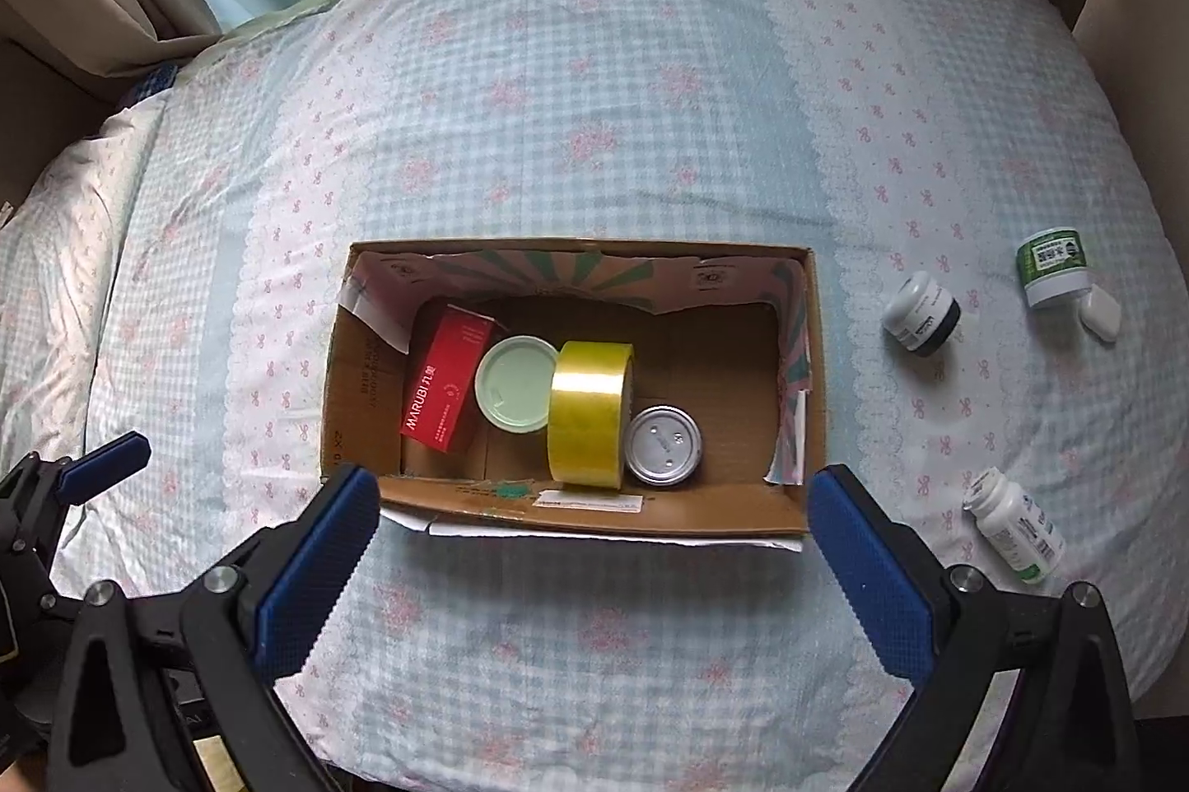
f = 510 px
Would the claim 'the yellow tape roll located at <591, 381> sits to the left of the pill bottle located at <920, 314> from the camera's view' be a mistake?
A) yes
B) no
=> B
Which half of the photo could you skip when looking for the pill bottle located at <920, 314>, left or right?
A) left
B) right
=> A
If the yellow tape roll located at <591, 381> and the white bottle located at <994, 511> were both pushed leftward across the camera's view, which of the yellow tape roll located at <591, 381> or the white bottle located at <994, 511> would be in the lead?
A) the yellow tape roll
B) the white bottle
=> A
